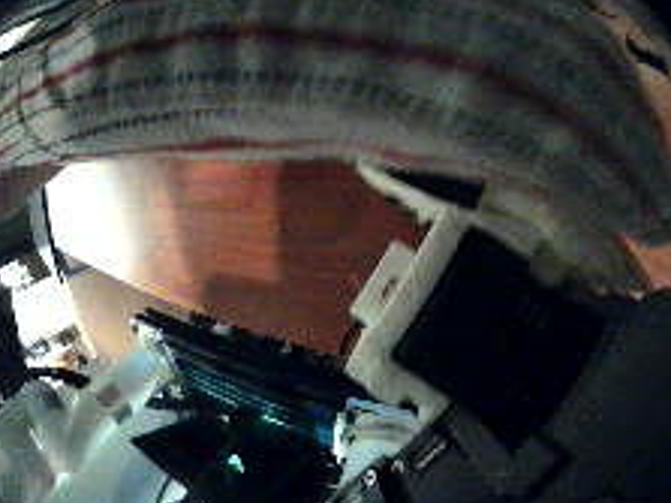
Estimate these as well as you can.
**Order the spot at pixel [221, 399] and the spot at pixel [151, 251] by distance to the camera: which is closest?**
Closer: the spot at pixel [151, 251]

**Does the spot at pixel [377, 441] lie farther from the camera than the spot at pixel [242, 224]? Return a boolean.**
true

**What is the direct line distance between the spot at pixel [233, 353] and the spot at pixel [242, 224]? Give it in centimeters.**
Estimated: 24.9 centimetres.

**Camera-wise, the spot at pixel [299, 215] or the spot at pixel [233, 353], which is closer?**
Looks like the spot at pixel [299, 215].

